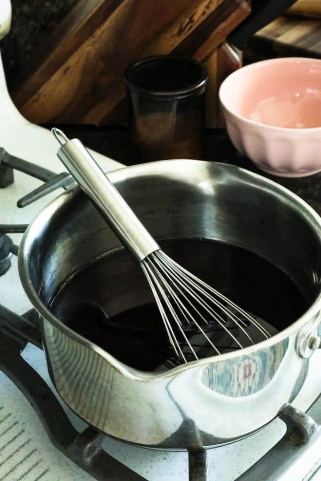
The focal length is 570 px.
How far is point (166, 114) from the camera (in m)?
0.564
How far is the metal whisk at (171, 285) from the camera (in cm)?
36.9
